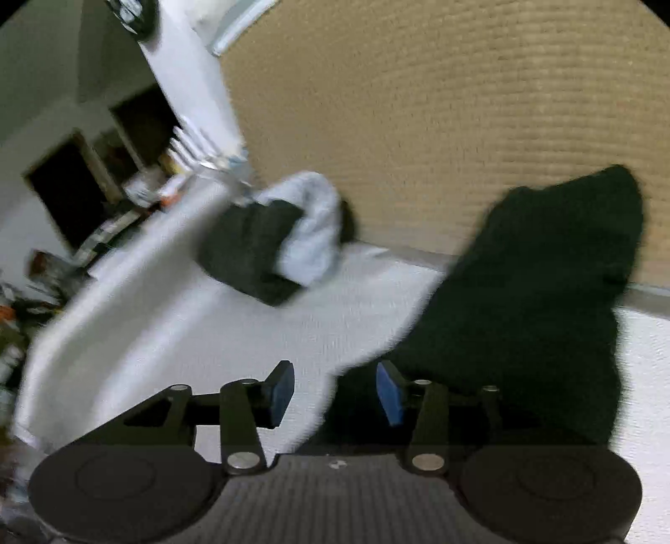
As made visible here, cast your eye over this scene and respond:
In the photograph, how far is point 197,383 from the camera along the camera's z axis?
0.377m

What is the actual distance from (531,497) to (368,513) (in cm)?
2.9

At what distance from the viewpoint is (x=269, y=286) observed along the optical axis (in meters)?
0.411

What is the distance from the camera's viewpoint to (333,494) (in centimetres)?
4.7

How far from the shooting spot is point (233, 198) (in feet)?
1.664

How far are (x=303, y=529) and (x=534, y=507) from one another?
0.039m

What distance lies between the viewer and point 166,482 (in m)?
0.045

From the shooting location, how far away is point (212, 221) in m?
0.492

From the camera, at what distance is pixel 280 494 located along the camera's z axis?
0.046m

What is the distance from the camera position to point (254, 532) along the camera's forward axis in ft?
0.123

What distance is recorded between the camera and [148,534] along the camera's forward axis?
0.032 meters

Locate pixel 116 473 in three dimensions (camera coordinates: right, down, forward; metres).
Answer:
(-0.041, 0.035, 0.044)

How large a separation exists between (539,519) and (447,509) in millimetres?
17

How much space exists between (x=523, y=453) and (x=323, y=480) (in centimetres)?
4.2

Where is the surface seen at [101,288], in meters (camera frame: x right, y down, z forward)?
(-0.367, -0.008, 0.420)

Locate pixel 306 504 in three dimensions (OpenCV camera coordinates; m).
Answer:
(-0.004, 0.035, 0.044)
